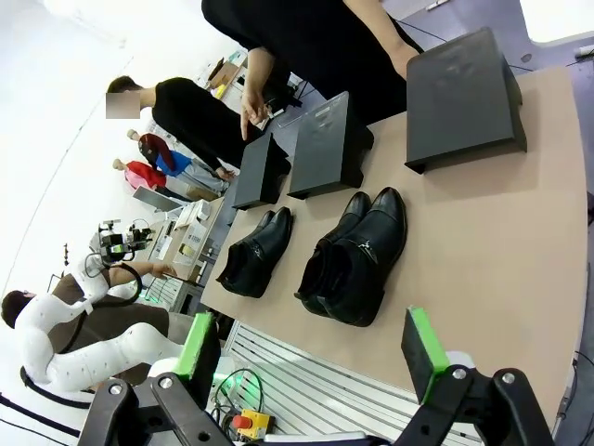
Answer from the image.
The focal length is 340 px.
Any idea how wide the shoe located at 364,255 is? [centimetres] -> approx. 11.1 cm
